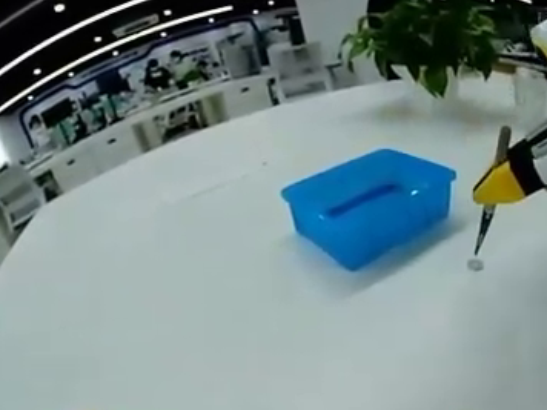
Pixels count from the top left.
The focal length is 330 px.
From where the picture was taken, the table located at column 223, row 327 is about 27.1 cm away.
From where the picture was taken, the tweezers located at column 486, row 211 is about 23.2 cm away.
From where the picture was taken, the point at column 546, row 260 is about 23.8 cm away.
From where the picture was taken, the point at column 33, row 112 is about 431.6 cm away.
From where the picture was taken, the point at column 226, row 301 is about 30.3 cm away.
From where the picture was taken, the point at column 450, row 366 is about 18.3 cm away.
